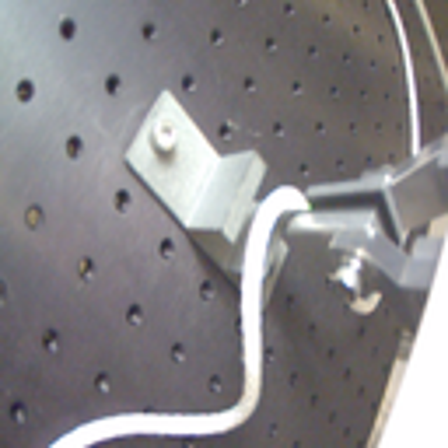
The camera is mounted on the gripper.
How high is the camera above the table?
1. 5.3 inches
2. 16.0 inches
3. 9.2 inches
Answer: 1
